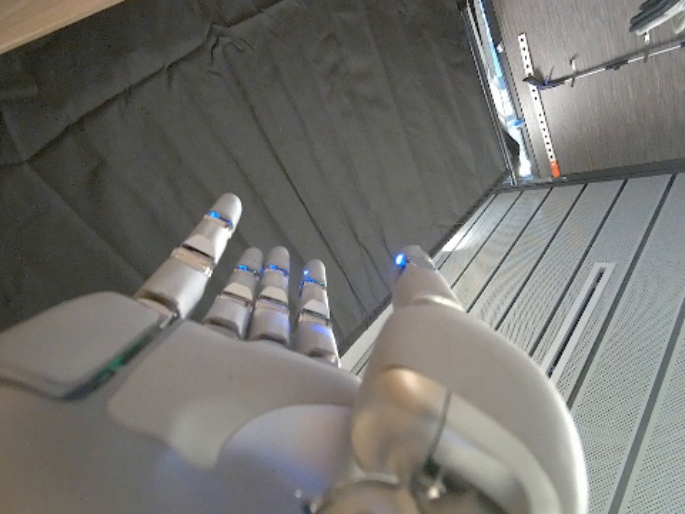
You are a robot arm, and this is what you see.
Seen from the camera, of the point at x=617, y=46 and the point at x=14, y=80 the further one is the point at x=617, y=46.
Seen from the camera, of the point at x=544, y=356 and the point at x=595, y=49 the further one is the point at x=595, y=49.
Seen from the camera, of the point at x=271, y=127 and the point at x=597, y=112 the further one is the point at x=597, y=112.
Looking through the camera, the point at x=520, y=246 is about 2.03m away.
